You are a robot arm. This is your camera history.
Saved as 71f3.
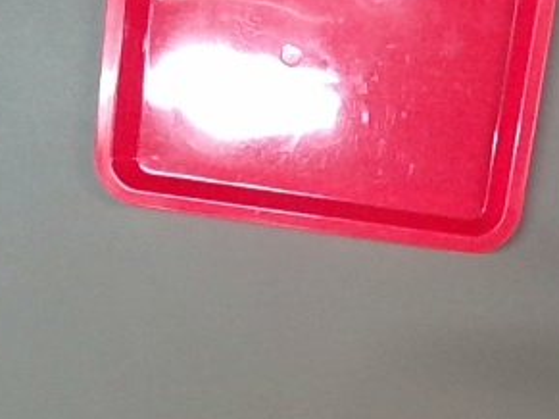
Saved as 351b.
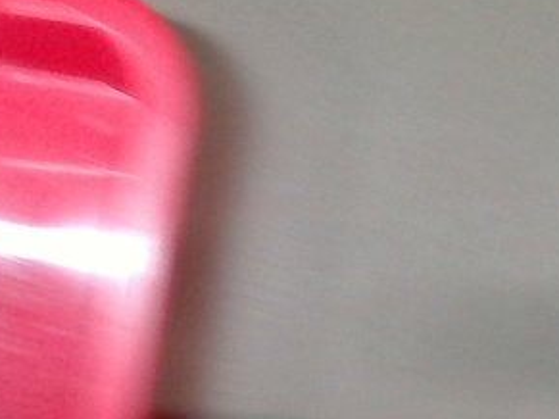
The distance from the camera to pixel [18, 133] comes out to 0.257 meters.
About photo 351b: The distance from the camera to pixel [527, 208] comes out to 0.225 meters.
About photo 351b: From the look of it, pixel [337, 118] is 0.240 meters from the camera.
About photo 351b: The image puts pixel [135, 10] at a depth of 0.222 meters.
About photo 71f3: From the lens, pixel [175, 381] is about 0.647 meters away.
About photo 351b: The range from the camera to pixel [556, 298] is 0.220 meters.
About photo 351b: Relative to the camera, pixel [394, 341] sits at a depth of 0.229 meters.
